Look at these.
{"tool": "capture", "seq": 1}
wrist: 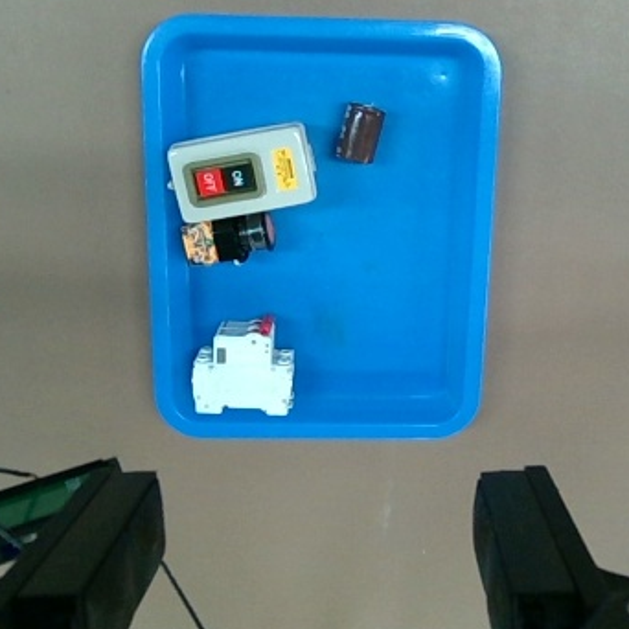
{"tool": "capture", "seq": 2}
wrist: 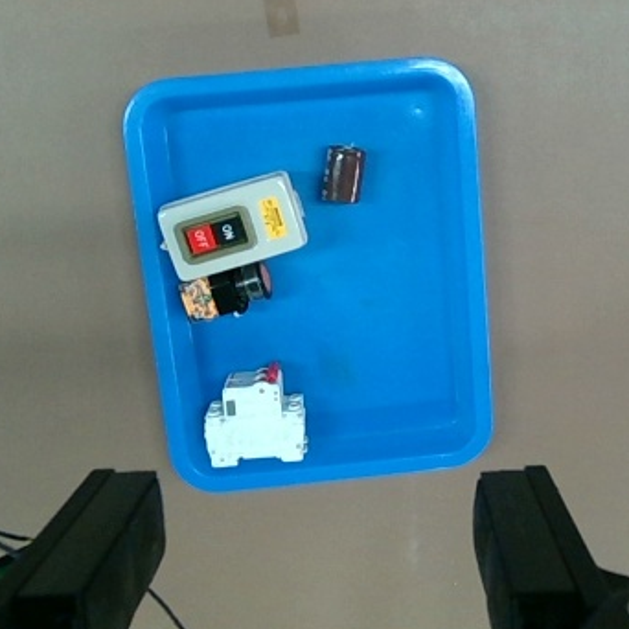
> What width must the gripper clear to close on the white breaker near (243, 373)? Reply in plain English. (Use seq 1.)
78 mm wide.
